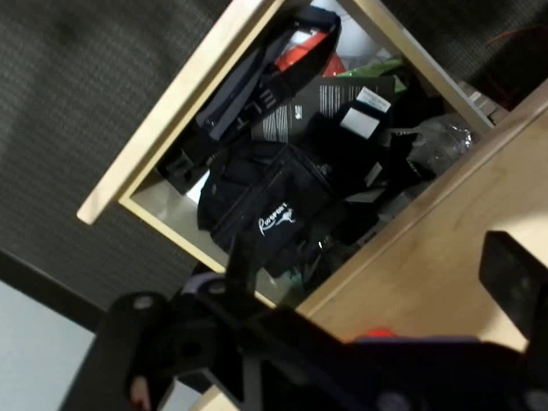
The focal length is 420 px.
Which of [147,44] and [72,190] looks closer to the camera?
[147,44]

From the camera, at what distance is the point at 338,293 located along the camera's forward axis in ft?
1.15

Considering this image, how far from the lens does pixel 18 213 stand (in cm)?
127.1

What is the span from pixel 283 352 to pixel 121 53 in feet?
3.64

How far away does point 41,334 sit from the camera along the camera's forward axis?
118.9 centimetres

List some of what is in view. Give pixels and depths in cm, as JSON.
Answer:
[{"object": "open top drawer", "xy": [171, 108], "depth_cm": 39.7}, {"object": "dark strap", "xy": [261, 103], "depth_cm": 44.3}, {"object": "desk", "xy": [420, 285], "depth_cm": 34.1}]

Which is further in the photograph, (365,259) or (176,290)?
(176,290)

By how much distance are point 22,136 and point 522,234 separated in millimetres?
1237

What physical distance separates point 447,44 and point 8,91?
3.652 ft

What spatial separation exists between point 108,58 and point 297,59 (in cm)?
76.7

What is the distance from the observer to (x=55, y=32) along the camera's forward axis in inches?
40.97

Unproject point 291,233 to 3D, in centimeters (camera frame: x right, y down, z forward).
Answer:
(2.1, 3.3, 49.2)

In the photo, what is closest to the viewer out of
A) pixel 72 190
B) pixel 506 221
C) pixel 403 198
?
pixel 506 221

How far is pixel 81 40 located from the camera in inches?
41.02

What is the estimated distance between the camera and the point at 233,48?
0.38 meters

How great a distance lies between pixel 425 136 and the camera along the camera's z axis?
1.420 ft

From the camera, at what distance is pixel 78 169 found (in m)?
1.20

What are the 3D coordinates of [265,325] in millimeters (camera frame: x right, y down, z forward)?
(-2, 26, 92)
